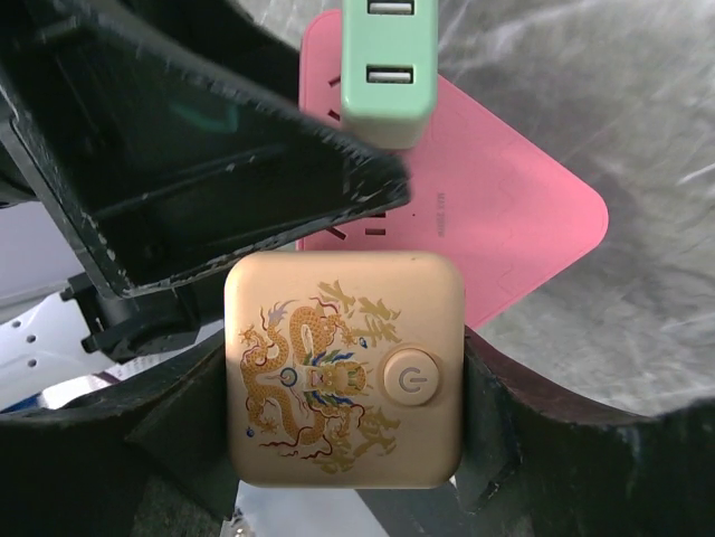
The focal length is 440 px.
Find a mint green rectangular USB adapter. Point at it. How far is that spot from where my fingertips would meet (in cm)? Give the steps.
Where the fingertips would meet: pixel (350, 321), depth ≈ 14.9 cm
Mint green rectangular USB adapter: pixel (385, 78), depth ≈ 11.8 cm
Ahead = object depth - fingertip depth = 11.8 - 14.9 = -3.1 cm
Right of the fingertips ≈ 1.1 cm
Down from the fingertips ≈ -6.9 cm
Straight-line distance = √(ahead² + right² + down²) = √((-3.1)² + 1.1² + (-6.9)²) = 7.6 cm
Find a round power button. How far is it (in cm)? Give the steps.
Location: (410, 378)
Opposite edges: (383, 377), (439, 377)
Span in the image = 439 - 383 = 56 px
Physical span ≈ 1.3 cm
Depth = focal length · physical span / span in the image = 440 · 1.3 / 56 = 10.2 cm
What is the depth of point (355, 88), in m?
0.117
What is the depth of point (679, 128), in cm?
16.5
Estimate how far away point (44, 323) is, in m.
0.336
